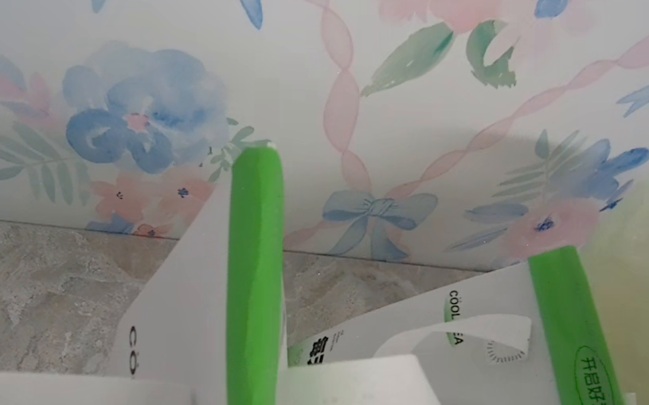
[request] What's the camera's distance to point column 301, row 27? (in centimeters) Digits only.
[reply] 46.9
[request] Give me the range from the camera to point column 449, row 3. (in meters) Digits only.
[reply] 0.494
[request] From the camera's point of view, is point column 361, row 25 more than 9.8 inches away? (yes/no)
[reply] Yes.
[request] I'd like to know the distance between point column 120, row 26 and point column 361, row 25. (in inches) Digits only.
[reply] 7.9
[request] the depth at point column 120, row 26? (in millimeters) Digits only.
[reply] 423
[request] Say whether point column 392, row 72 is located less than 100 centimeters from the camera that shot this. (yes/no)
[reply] Yes.
